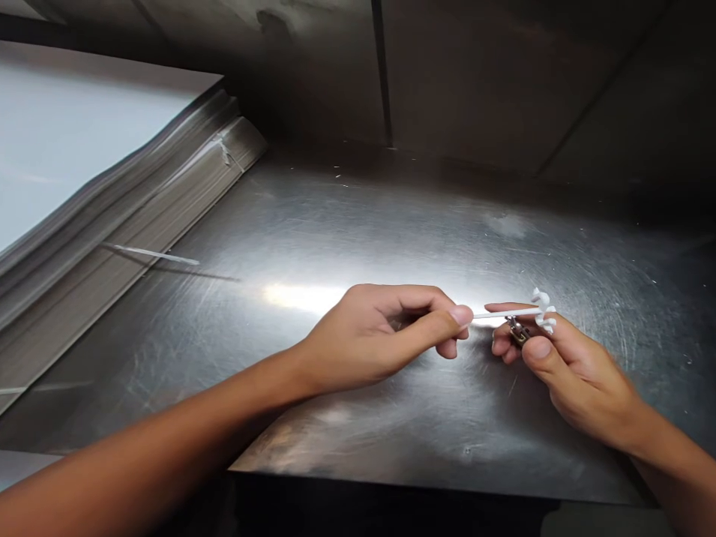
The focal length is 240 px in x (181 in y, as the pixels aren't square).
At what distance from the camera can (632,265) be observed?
23.7 cm

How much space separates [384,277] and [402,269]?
0.026m

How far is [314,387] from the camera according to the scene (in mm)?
161

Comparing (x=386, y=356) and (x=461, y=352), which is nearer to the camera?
(x=386, y=356)

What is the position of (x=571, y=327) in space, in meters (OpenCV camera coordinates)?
(0.153, 0.059, 0.136)

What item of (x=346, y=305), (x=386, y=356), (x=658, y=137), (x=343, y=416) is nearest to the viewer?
(x=386, y=356)

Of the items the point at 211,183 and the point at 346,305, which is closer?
the point at 346,305

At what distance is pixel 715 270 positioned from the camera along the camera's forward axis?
206mm

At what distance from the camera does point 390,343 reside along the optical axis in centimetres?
13.7

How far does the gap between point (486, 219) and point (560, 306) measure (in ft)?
0.613

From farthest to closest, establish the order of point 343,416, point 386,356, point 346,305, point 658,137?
point 658,137 → point 343,416 → point 346,305 → point 386,356

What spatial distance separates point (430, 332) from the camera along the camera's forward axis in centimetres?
13.3

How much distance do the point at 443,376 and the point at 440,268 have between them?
157mm

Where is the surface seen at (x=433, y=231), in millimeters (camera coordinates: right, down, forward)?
(99, -69, 312)

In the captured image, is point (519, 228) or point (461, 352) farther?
point (519, 228)

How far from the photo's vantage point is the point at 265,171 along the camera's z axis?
1.346ft

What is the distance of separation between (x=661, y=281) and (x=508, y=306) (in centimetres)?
29.6

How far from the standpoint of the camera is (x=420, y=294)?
0.153 m

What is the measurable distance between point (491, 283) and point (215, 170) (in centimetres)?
38.4

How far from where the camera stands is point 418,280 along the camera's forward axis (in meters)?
0.281

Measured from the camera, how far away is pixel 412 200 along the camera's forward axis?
13.58 inches

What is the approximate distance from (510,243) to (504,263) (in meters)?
0.045

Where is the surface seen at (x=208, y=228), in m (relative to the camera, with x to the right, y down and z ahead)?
(-0.170, -0.065, 0.369)
